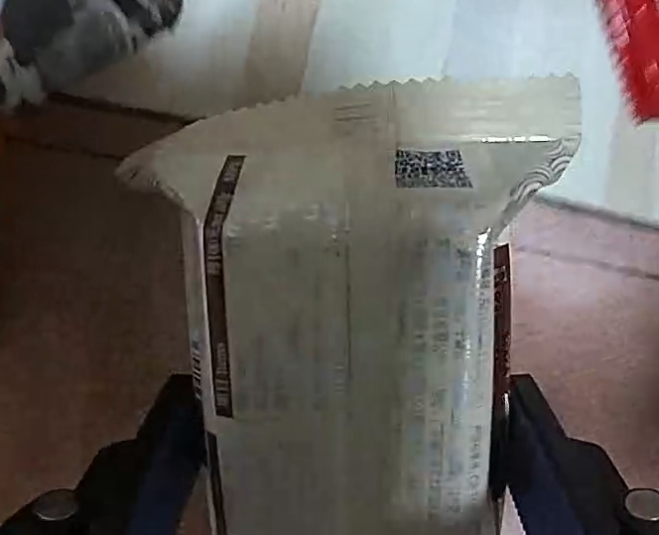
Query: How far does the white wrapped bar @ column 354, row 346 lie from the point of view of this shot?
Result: 9.1 centimeters
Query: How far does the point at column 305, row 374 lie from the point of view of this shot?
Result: 9.2 centimeters
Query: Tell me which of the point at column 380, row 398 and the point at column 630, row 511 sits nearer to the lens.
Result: the point at column 630, row 511
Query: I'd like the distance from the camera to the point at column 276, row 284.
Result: 9.1 centimeters
